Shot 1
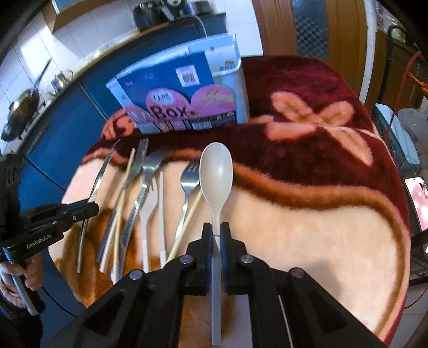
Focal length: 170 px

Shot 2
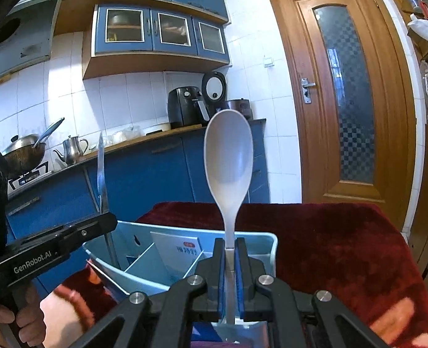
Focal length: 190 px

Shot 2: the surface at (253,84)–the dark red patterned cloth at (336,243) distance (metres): 1.394
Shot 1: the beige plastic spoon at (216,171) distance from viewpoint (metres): 0.152
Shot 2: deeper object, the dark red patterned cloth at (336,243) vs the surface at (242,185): dark red patterned cloth at (336,243)
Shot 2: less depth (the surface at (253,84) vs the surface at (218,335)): surface at (218,335)
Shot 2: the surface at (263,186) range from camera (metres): 1.468
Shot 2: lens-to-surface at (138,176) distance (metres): 0.735
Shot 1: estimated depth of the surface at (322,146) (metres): 0.147
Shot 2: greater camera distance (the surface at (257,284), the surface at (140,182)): surface at (140,182)
